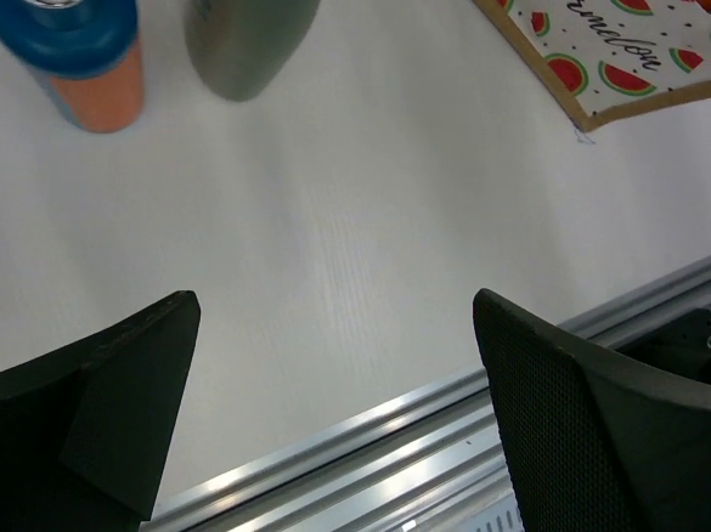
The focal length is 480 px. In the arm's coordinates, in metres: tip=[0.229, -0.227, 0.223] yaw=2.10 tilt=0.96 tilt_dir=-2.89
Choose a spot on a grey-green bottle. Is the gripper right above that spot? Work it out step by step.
Grey-green bottle: at (253, 4)
Spot straight below the gripper: (233, 279)
Offset right in the picture ≈ -0.012 m (measured in the arm's xy plane; from this camera angle, the point appears right of the landing spot)
Offset up in the picture ≈ 0.131 m
Picture right, in the arm's axes = (cos(yaw), sin(yaw)) = (cos(2.10), sin(2.10)) = (-0.505, 0.863)
Picture up, in the arm's axes = (-sin(yaw), cos(yaw)) = (-0.863, -0.505)
Move = offset right × picture right + offset up × picture up = -0.012 × (-0.505, 0.863) + 0.131 × (-0.863, -0.505) = (-0.107, -0.077) m
Target = tip + move = (0.229, -0.227) + (-0.107, -0.077) = (0.122, -0.304) m
Length of the move = √((-0.107)² + (-0.077)²) = 0.132 m
Lined up (within 0.02 m)? 0.132 ≥ 0.02, so no
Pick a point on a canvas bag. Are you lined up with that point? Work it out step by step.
Canvas bag: at (604, 22)
Spot straight below the gripper: (233, 279)
Offset right in the picture ≈ 0.252 m
Offset up in the picture ≈ 0.185 m
Picture right, in the arm's axes = (cos(yaw), sin(yaw)) = (cos(2.10), sin(2.10)) = (-0.505, 0.863)
Picture up, in the arm's axes = (-sin(yaw), cos(yaw)) = (-0.863, -0.505)
Move = offset right × picture right + offset up × picture up = 0.252 × (-0.505, 0.863) + 0.185 × (-0.863, -0.505) = (-0.287, 0.124) m
Target = tip + move = (0.229, -0.227) + (-0.287, 0.124) = (-0.058, -0.103) m
Length of the move = √((-0.287)² + 0.124²) = 0.313 m
Lined up (within 0.02 m)? 0.313 ≥ 0.02, so no
